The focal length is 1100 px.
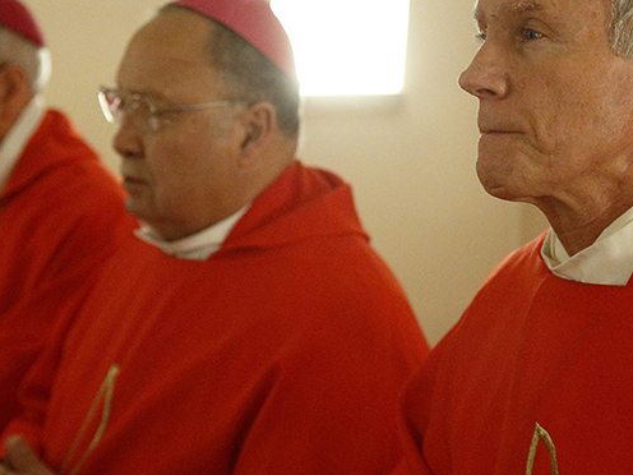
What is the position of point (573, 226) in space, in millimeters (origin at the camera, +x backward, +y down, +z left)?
(-1982, -20, -469)

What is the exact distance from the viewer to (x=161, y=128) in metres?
2.89

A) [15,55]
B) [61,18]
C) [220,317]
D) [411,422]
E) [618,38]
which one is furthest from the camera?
[61,18]

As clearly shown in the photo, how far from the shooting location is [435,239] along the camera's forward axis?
16.7 ft

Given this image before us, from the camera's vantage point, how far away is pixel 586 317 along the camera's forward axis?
6.34 ft

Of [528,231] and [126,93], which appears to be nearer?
[126,93]

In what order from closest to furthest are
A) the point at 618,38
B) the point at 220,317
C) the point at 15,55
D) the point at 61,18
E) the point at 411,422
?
the point at 618,38 < the point at 411,422 < the point at 220,317 < the point at 15,55 < the point at 61,18

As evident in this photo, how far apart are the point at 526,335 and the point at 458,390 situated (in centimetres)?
24

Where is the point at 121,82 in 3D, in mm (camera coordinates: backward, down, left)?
(-2955, -409, 510)

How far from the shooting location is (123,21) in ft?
16.2

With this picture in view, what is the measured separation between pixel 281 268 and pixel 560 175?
106 cm

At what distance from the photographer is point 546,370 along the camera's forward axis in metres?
1.96

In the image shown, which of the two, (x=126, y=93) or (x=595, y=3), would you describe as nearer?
(x=595, y=3)

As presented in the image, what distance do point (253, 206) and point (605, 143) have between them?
1.25 meters

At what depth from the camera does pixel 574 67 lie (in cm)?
188

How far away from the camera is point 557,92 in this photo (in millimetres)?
1887

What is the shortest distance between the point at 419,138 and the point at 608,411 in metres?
3.38

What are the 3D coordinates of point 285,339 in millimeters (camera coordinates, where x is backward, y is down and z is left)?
(-2676, 244, 74)

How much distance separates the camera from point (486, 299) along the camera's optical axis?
226 centimetres

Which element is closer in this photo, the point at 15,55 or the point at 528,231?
the point at 15,55

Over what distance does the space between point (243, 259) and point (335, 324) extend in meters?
0.35

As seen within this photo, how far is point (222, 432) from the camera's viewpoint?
2.64 m

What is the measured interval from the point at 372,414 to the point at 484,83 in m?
0.98
